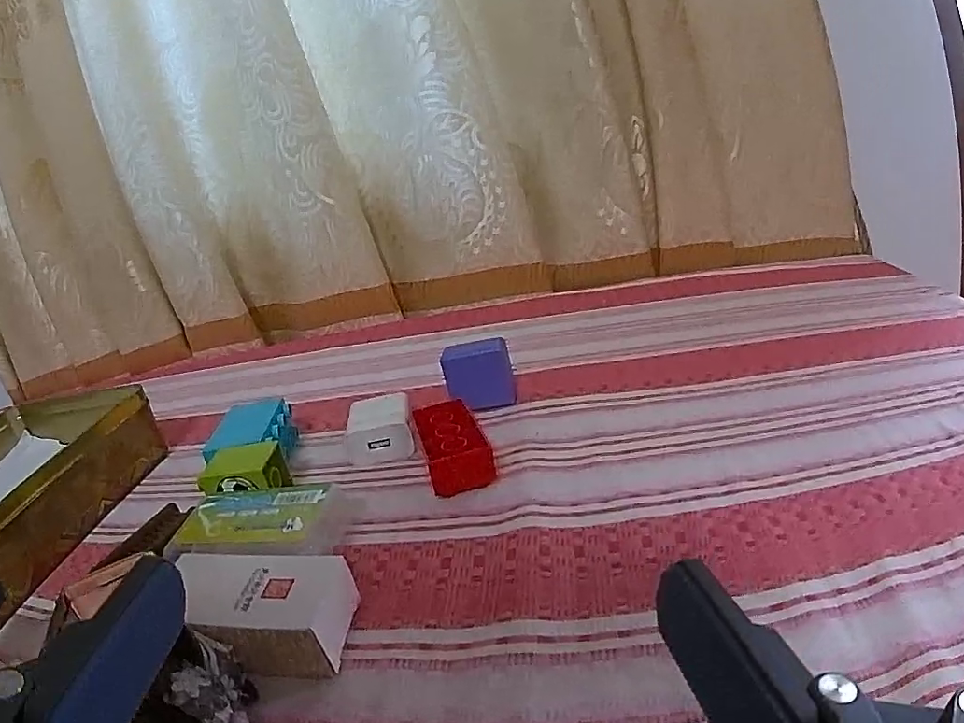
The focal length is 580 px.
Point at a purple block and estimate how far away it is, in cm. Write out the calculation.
Position in the image: (476, 371)
Edge pixels: (471, 342), (485, 408)
Apparent size = √((485 − 471)² + (408 − 342)²) = 67 px
Actual size ≈ 4.1 cm
Distance from the camera = focal length × actual size / apparent size = 580 × 4.1 / 67 = 35.5 cm
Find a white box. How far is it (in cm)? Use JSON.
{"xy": [284, 611], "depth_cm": 18.6}
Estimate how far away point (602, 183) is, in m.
0.499
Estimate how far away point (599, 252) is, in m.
0.533
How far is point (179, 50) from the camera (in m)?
0.505
